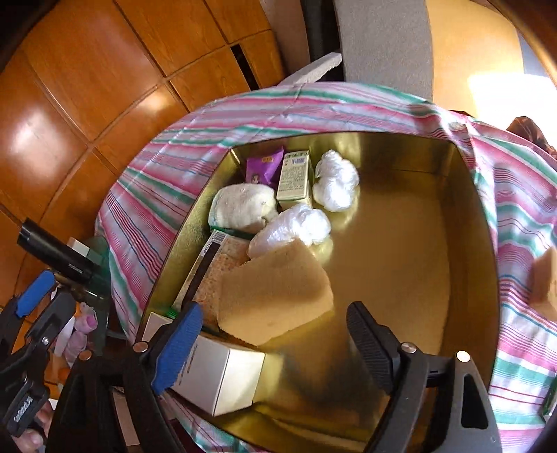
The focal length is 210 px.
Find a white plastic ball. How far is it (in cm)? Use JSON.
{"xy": [296, 229], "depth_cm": 17.7}
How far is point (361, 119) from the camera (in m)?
0.278
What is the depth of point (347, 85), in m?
0.312
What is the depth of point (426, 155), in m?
0.173
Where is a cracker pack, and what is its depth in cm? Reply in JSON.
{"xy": [212, 268], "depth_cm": 19.5}
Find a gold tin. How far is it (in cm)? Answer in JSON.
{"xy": [449, 244], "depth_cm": 15.1}
